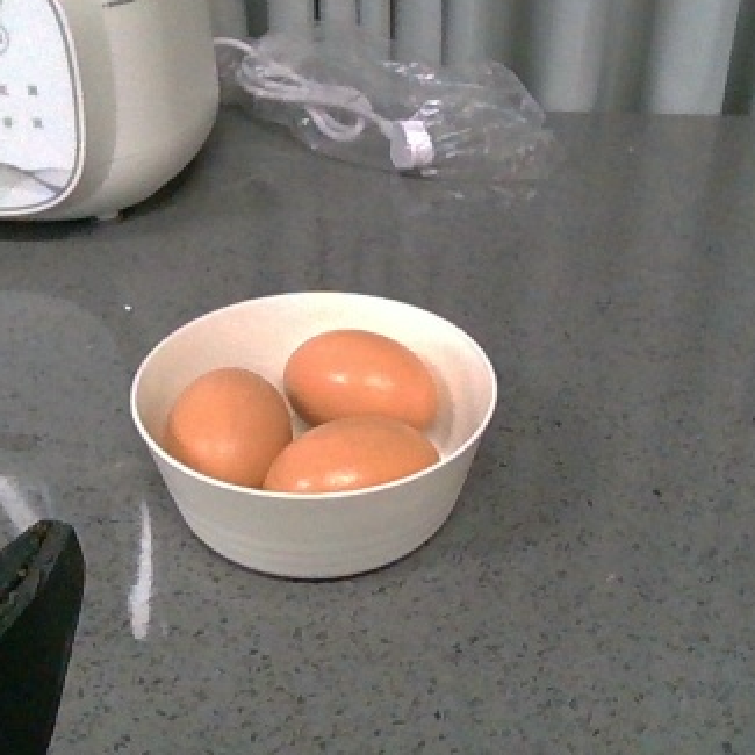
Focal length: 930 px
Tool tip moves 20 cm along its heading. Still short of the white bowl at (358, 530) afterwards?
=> No.
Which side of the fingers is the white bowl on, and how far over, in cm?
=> Left: 1.0 cm.
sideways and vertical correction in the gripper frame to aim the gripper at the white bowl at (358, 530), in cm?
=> Left: 1.0 cm and down: 11.5 cm.
